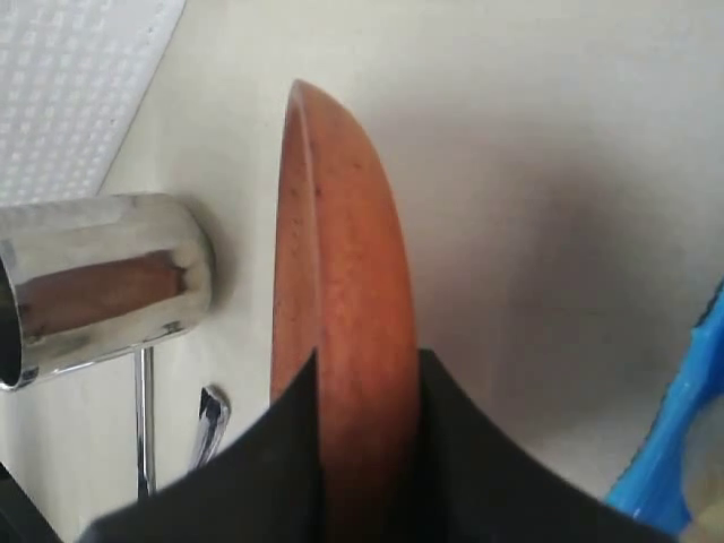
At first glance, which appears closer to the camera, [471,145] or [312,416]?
[312,416]

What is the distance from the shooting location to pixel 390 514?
78 mm

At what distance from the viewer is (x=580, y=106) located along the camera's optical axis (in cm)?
13.1

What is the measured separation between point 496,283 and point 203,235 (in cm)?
13.9

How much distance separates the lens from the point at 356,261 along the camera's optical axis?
3.24 inches

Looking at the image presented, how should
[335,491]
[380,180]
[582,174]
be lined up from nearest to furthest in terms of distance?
[335,491], [380,180], [582,174]

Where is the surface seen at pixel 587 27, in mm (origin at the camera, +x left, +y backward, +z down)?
(-51, -127, -50)

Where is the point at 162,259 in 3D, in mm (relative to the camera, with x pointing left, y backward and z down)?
(81, -228, 4)

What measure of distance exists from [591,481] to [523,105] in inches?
3.88

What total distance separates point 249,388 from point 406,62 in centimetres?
14.7

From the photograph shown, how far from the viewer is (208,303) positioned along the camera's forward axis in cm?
24.2

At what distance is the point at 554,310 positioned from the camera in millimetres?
144

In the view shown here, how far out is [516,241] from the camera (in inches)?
5.78

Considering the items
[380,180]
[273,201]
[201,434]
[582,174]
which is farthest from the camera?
[201,434]

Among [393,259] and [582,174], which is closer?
[393,259]

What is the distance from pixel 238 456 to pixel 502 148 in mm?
103

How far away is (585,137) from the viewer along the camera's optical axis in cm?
13.1

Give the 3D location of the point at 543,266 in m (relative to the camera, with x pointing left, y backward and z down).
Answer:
(-0.047, -0.144, 0.004)

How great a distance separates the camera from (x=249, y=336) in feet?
0.75

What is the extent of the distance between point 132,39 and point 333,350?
0.22m

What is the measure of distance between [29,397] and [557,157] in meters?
0.42

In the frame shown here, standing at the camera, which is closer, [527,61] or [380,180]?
[380,180]

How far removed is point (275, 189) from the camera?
0.20 meters
